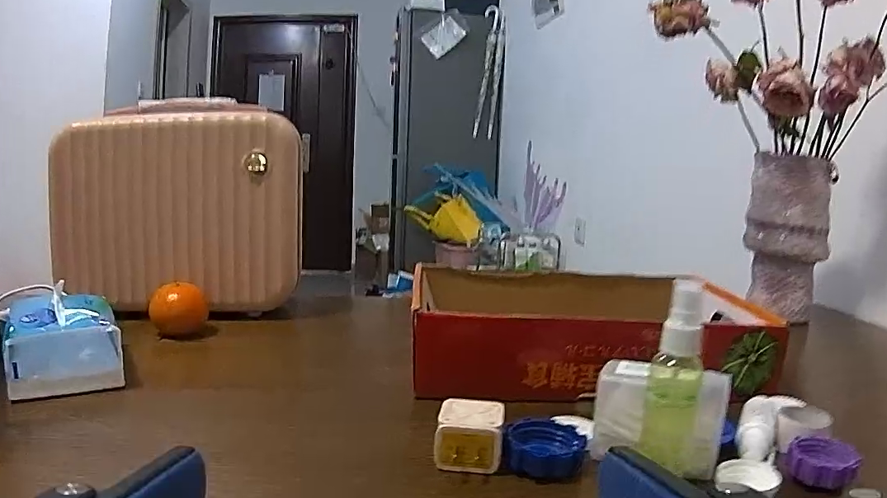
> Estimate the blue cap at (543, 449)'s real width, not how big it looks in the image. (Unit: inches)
2.0 in
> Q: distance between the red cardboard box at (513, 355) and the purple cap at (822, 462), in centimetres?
24.6 cm
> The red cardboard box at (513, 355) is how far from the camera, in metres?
0.472 m
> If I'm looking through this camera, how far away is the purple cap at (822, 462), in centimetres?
31.9 cm
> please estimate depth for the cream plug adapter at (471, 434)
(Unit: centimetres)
36.0 cm
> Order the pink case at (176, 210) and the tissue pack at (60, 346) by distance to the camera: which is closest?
The tissue pack
